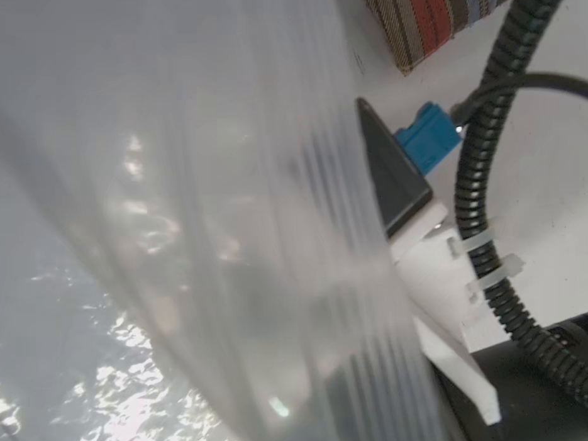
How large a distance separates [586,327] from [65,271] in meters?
0.188

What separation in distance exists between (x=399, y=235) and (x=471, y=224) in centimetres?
2.4

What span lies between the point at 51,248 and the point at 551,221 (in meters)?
0.301

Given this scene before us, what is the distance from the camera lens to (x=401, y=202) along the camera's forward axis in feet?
0.362

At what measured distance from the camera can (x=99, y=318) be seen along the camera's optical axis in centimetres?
17.6

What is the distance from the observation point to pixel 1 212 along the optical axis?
16.9 centimetres

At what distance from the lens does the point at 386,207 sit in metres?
0.111

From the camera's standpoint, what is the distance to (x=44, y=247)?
173mm

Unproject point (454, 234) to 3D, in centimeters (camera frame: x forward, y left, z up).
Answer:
(11.9, -4.8, -0.4)

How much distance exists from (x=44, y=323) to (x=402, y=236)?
0.479 ft

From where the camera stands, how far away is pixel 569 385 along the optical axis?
106mm

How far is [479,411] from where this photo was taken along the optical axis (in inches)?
4.23

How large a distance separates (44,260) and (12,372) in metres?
0.044

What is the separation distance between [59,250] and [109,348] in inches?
1.56

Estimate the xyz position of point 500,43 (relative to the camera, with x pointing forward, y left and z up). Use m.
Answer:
(0.097, -0.050, 0.040)

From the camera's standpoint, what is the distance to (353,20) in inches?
8.92

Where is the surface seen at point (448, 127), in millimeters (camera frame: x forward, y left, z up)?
(111, -42, 23)

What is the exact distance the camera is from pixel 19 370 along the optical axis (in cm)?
18.0
